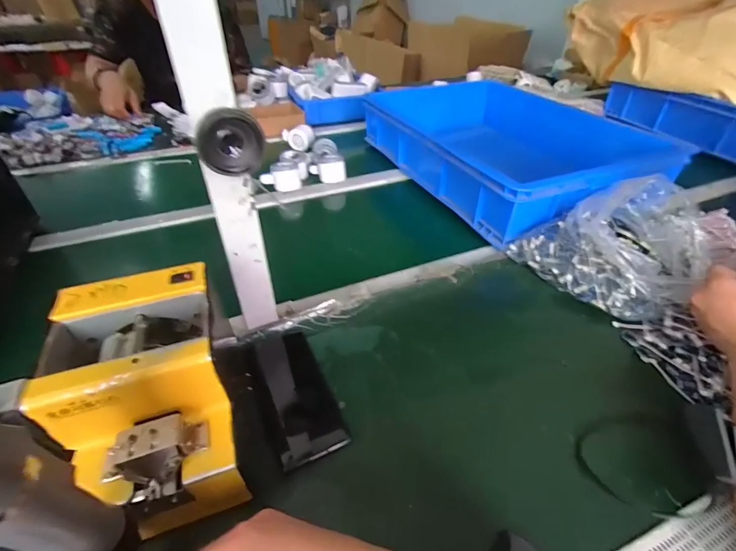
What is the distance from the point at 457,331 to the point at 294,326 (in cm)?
21.9

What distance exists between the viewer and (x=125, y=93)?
1037 mm

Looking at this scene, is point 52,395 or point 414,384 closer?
point 52,395

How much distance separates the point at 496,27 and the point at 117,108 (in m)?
1.794

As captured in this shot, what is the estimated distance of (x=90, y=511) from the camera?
0.723 ft

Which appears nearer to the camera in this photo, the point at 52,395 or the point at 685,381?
the point at 52,395

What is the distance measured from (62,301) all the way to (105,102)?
952 mm

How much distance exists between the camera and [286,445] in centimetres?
68.0

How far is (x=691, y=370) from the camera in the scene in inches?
17.11

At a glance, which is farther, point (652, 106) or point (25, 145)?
point (652, 106)

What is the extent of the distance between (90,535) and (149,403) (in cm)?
9.2

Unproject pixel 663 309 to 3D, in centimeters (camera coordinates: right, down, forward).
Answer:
(40.5, 4.7, 49.9)

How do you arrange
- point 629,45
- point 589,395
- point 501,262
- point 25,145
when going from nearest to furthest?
point 589,395, point 501,262, point 25,145, point 629,45

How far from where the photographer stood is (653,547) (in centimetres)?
30.5

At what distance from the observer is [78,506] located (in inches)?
8.33

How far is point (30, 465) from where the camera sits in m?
0.177

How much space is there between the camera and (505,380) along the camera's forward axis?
1.425ft

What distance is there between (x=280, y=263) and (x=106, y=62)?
90.1 centimetres

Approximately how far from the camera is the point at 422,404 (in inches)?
16.50

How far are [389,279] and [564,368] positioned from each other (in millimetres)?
257

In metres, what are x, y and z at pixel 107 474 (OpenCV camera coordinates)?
(-0.196, 0.150, 0.274)

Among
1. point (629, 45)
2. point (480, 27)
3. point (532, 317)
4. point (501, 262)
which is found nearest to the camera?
point (532, 317)

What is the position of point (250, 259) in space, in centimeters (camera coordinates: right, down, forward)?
(-13.3, -1.8, 41.3)
